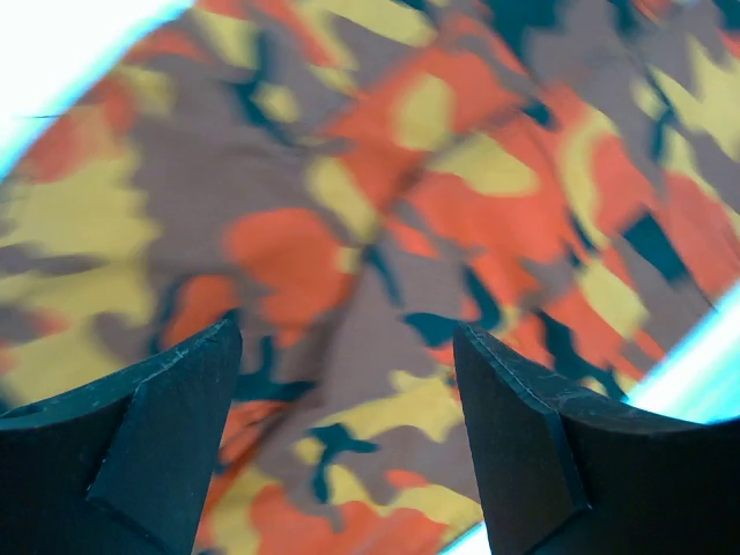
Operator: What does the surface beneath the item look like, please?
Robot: Plain, bright and whitish
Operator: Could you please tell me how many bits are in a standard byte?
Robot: Eight bits
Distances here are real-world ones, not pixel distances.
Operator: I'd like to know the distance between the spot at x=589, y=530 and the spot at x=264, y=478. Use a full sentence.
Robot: In the real scene, the spot at x=589, y=530 and the spot at x=264, y=478 are separated by 26.6 cm, point to point.
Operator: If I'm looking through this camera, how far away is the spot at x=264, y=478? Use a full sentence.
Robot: The camera is separated from the spot at x=264, y=478 by 29.7 cm.
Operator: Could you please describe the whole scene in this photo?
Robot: A piece of camouflage-patterned fabric in orange, yellow, brownish grey and dark teal lies across a bright, pale surface. The fabric has some folds and looks slightly blurry. Two dark gripper fingers reach in from the bottom of the view.
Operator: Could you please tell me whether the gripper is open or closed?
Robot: The gripper is open, with a clear gap between its two fingers.
